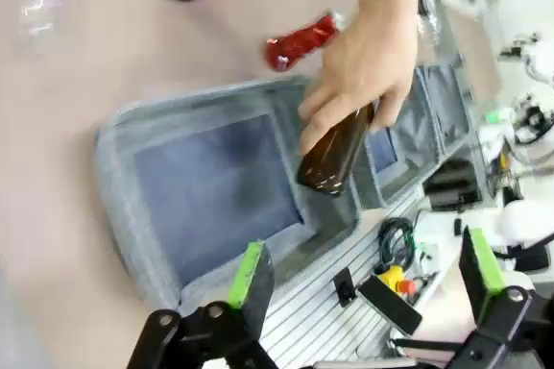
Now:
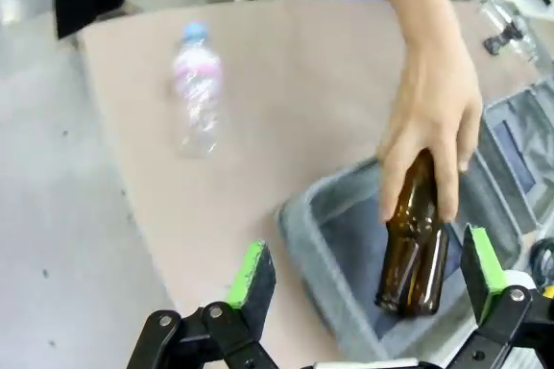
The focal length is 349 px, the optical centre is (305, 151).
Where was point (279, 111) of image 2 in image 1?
[128, 24]
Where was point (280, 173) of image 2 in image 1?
[109, 90]
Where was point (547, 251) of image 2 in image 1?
[399, 230]
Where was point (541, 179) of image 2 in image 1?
[404, 159]
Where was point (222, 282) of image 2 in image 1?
[26, 197]
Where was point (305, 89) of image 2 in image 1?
[164, 6]
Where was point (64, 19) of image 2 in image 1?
out of view
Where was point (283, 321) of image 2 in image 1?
[83, 250]
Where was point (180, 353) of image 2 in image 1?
on the gripper
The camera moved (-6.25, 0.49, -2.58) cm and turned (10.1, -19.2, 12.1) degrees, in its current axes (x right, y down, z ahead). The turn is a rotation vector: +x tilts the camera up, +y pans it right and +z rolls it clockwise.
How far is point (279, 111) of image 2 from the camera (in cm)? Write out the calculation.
In image 1: (128, 24)
Lens distortion: too large to triangulate
Estimated depth ~ 44.5 cm
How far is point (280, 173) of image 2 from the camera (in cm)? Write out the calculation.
In image 1: (109, 90)
Lens distortion: too large to triangulate
Estimated depth ~ 40.8 cm
